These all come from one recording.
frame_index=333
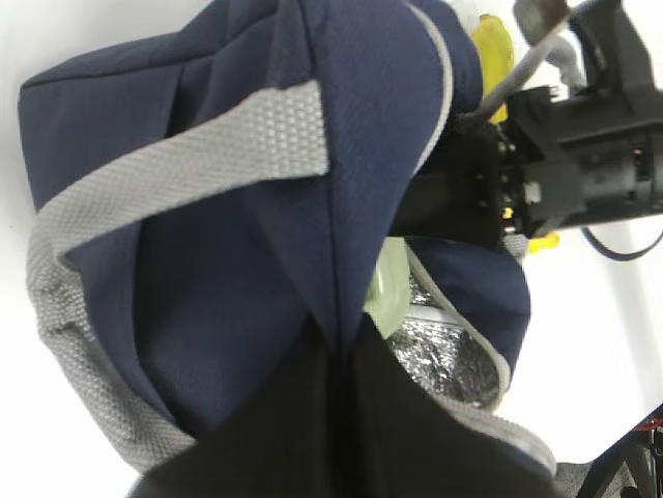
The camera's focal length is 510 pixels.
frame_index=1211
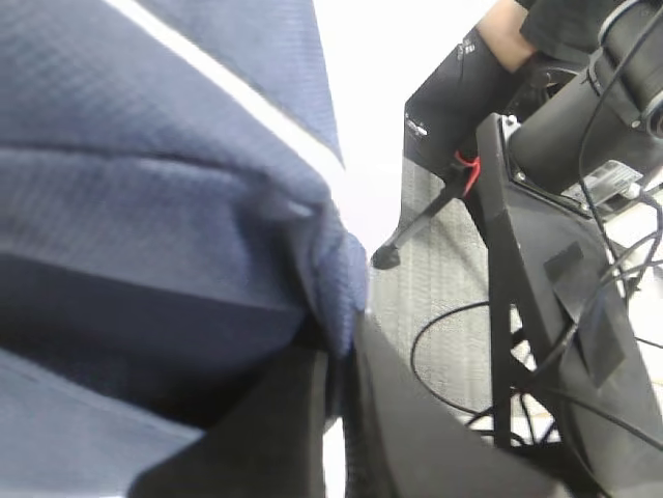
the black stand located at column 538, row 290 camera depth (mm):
374
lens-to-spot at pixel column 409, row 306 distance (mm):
1157
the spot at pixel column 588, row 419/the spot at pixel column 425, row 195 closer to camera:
spot at pixel column 588, row 419
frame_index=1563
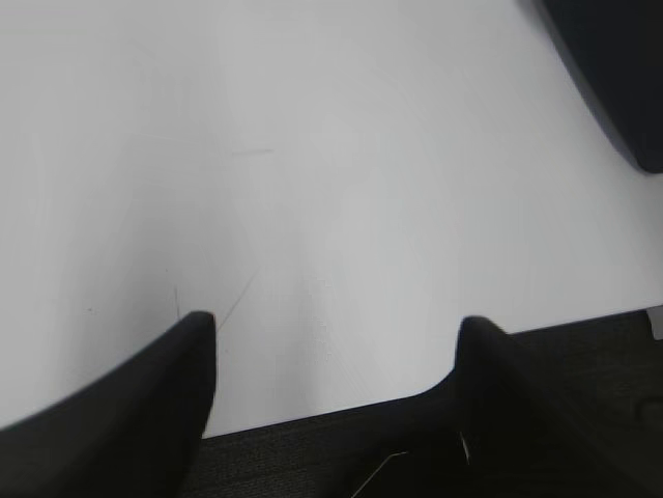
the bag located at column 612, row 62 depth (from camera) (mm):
396
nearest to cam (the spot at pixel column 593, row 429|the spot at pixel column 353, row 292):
spot at pixel column 593, row 429
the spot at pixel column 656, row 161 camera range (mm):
377
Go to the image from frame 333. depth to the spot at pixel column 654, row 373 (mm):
506
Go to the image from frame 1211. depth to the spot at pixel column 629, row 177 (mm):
424
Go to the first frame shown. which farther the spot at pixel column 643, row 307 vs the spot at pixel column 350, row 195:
spot at pixel column 643, row 307
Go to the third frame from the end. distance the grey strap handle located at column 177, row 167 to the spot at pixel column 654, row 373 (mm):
554
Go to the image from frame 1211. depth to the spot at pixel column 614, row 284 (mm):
417
